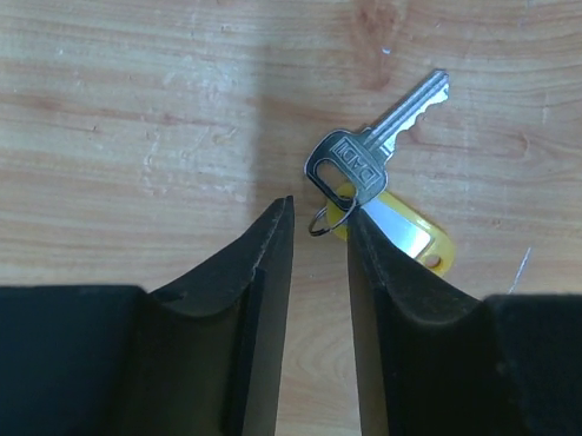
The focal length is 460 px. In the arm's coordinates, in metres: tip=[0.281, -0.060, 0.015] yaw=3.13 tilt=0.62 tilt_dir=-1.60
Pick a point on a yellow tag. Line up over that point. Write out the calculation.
Yellow tag: pixel (421, 238)
Spot straight below the gripper: (317, 209)
Error right in the image ≈ 0.035 m
Error up in the image ≈ -0.010 m
Image right, in the arm's axes = (cos(yaw), sin(yaw)) = (cos(3.13), sin(3.13)) = (-1.000, 0.012)
Image up, in the arm's axes = (-sin(yaw), cos(yaw)) = (-0.012, -1.000)
Move = error right × image right + error up × image up = 0.035 × (-1.000, 0.012) + (-0.010) × (-0.012, -1.000) = (-0.035, 0.010) m
Target = tip + move = (0.281, -0.060) + (-0.035, 0.010) = (0.246, -0.050) m
Length of the move = √((-0.035)² + 0.010²) = 0.036 m
Lined up to begin with (within 0.02 m)? 0.036 ≥ 0.02, so no
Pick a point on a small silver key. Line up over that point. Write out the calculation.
Small silver key: pixel (361, 156)
Spot straight below the gripper: (317, 209)
Error right in the image ≈ 0.014 m
Error up in the image ≈ 0.019 m
Image right, in the arm's axes = (cos(yaw), sin(yaw)) = (cos(3.13), sin(3.13)) = (-1.000, 0.012)
Image up, in the arm's axes = (-sin(yaw), cos(yaw)) = (-0.012, -1.000)
Move = error right × image right + error up × image up = 0.014 × (-1.000, 0.012) + 0.019 × (-0.012, -1.000) = (-0.014, -0.019) m
Target = tip + move = (0.281, -0.060) + (-0.014, -0.019) = (0.267, -0.079) m
Length of the move = √((-0.014)² + (-0.019)²) = 0.024 m
Lined up to begin with (within 0.02 m)? 0.024 ≥ 0.02, so no
